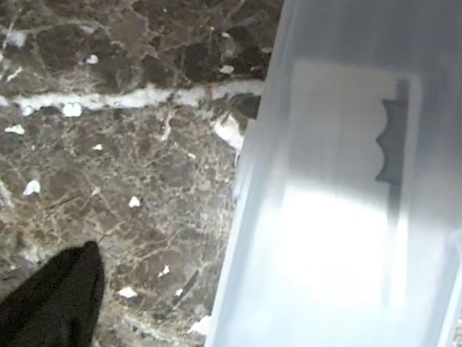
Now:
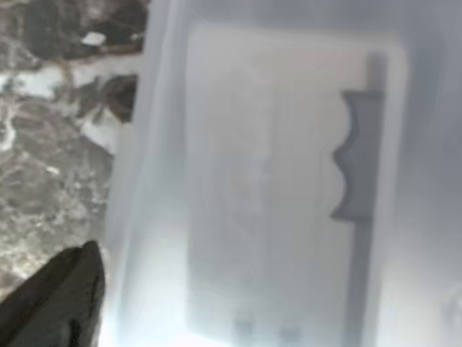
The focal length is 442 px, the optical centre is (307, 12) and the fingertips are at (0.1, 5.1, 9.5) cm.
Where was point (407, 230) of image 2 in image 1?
[423, 190]
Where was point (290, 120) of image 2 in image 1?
[352, 124]
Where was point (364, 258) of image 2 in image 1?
[396, 207]
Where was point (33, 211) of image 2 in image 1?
[175, 184]
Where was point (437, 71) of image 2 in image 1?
[440, 91]
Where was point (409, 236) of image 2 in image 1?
[425, 193]
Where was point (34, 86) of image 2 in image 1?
[186, 98]
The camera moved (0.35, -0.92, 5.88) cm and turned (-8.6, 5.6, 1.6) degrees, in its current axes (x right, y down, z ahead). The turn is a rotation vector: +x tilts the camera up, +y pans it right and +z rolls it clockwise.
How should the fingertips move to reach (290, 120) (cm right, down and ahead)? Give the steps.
In image 1: (352, 124)
Lens distortion: small
With the camera's turn undone = (352, 124) rotated by (8.6, -5.6, -1.6) degrees = (310, 54)
Shift in y = 54 − 120 = -66 px
Pixels from centre = 54 − 12 = 42 px
Depth = (focal length × move down − pixels from centre × move ahead) ÷ shift = (442 × (-0.92) − 42 × 5.88) ÷ (-66) = (-406.64 − 246.96) ÷ (-66) = -653.6 ÷ (-66) = 9.9 cm
Right of the camera = (x − centre x) × depth ÷ focal length = (290 − 307) × 9.9 ÷ 442 = -0.4 cm
Down from the camera = (y − centre y) × depth ÷ focal length = (120 − 12) × 9.9 ÷ 442 = 2.4 cm
Offset = (right, down, depth) − fingertips = (-0.4, 2.4, 9.9) − (0.1, 5.1, 9.5) = (-0.5, -2.7, 0.4) cm
Would the fingertips close on that exact spot? no
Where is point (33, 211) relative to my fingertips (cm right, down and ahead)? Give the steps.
In image 1: (175, 184)
Lens distortion: small
With the camera's turn undone = (175, 184) rotated by (8.6, -5.6, -1.6) degrees = (138, 120)
Shift in x = 138 − 33 = 105 px
Pixels from centre = 138 − 307 = -169 px
Depth = (focal length × move right − pixels from centre × move ahead) ÷ shift = (442 × 0.35 − (-169) × 5.88) ÷ 105 = (154.7 − (-993.72)) ÷ 105 = 1148.42 ÷ 105 = 10.9 cm
Right of the camera ≈ -6.7 cm
Down from the camera ≈ 4.6 cm
Offset = (right, down, depth) − fingertips = (-6.7, 4.6, 10.9) − (0.1, 5.1, 9.5) = (-6.8, -0.5, 1.4) cm
Would the fingertips close on that exact spot? no
